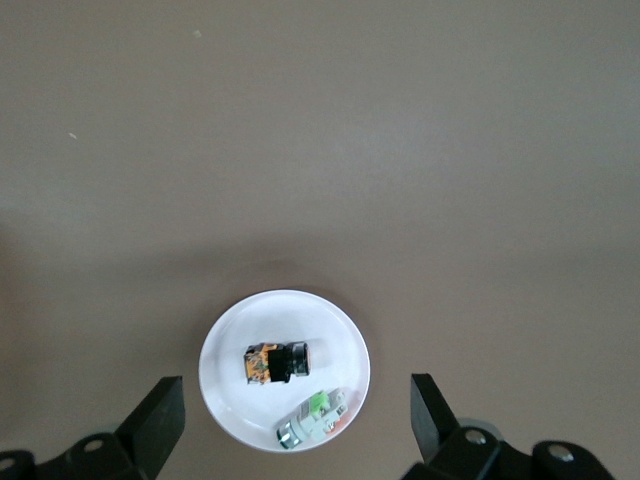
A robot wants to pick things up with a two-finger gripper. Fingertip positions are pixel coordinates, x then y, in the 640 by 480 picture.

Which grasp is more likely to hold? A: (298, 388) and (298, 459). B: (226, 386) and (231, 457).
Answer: A

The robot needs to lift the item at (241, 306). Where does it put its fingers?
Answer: [[308, 451], [313, 385]]

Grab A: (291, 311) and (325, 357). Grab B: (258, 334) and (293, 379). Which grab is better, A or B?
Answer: B

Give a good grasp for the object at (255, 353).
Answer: [[272, 328], [291, 386]]

